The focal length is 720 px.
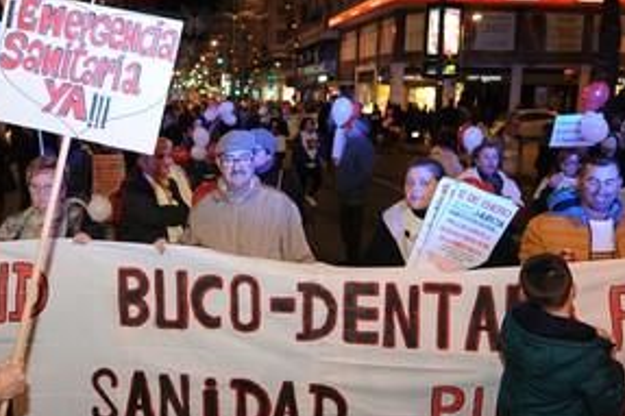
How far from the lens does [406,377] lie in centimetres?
409

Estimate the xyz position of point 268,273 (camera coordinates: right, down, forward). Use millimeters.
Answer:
(-258, 359, 3986)

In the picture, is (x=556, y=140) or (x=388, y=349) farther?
(x=556, y=140)

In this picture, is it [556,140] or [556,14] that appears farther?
[556,14]

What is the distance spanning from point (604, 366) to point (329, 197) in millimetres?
12885

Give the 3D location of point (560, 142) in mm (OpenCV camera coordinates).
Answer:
(2725, -742, 8429)

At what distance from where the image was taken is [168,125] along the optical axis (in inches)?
564

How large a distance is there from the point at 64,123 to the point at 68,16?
497 mm

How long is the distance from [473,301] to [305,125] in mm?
9449

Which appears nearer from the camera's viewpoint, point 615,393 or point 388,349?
point 615,393

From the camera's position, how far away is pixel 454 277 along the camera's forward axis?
13.3 feet

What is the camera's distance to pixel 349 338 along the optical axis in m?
4.05

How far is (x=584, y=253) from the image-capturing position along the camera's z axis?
464 cm

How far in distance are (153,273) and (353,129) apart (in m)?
5.79

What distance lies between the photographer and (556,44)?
36.5 m

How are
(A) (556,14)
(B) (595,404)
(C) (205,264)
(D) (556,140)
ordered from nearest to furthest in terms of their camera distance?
1. (B) (595,404)
2. (C) (205,264)
3. (D) (556,140)
4. (A) (556,14)

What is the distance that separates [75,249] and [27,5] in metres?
1.44

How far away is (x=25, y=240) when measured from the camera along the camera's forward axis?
165 inches

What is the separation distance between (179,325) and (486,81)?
114 feet

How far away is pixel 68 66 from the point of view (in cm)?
323

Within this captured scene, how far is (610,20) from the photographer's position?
19491 mm

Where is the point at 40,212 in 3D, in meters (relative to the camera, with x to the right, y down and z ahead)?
(-1.83, 0.03, 4.63)

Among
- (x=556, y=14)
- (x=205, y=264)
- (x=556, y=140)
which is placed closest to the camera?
(x=205, y=264)
